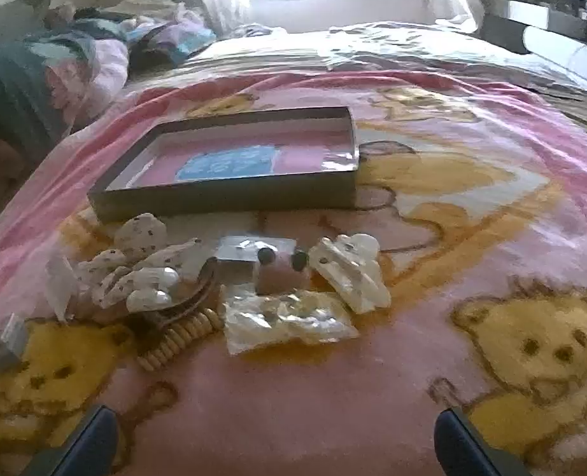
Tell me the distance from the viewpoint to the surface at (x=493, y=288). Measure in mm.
277 mm
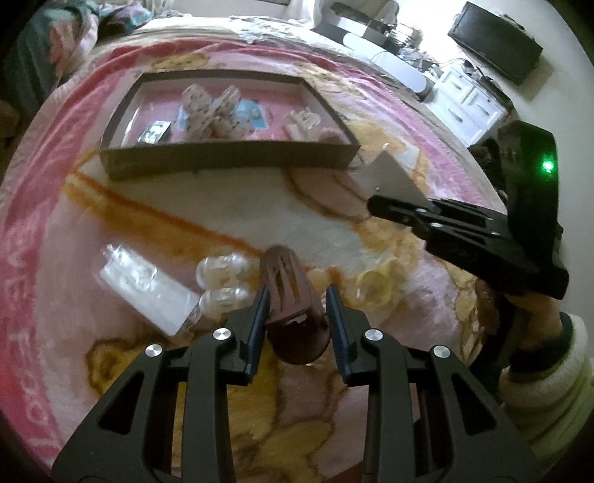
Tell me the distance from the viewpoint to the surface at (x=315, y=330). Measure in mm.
102 mm
